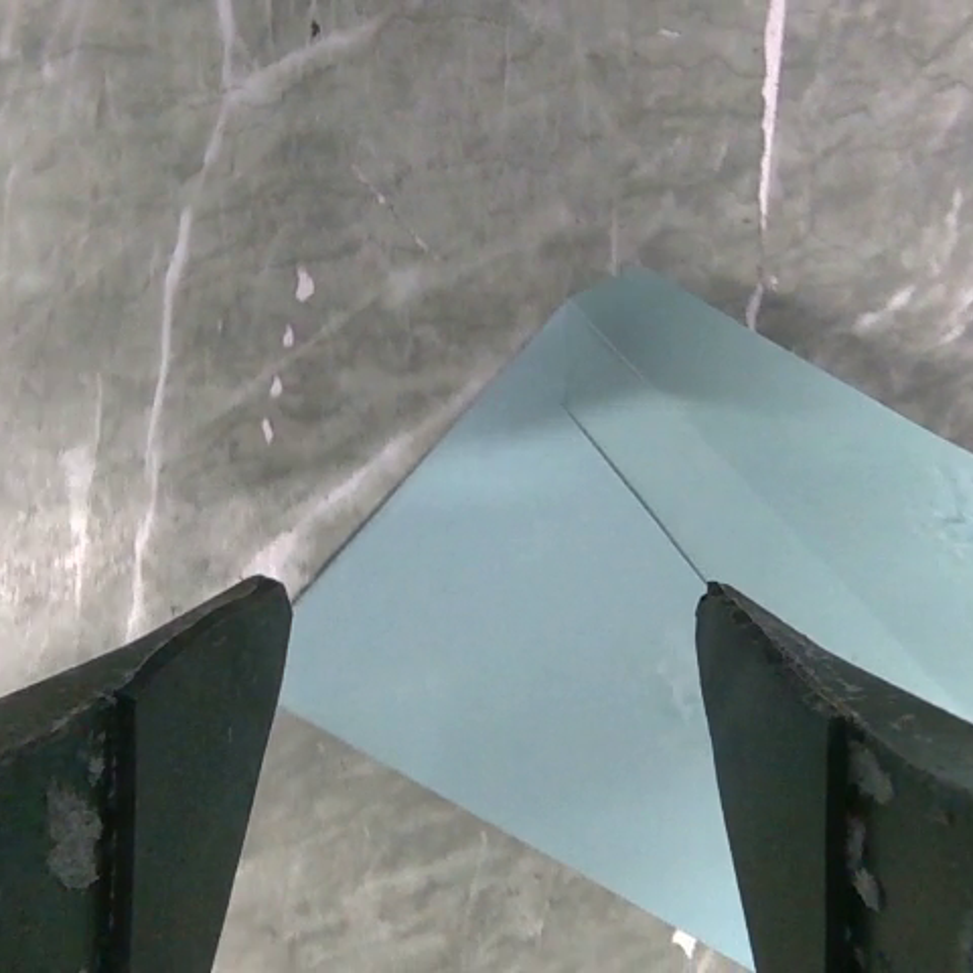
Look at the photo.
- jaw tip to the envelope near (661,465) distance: 7.6cm
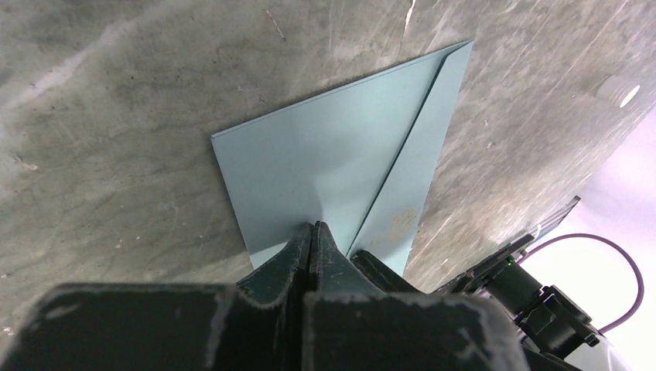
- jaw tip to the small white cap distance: 28.7cm
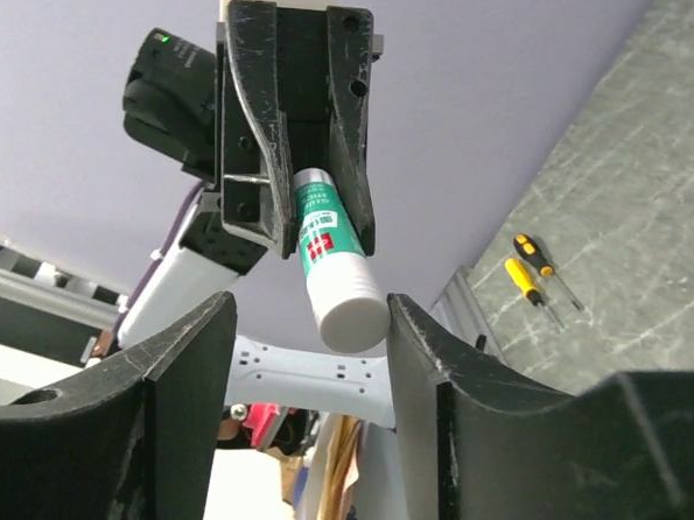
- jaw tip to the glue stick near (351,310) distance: 2.2cm
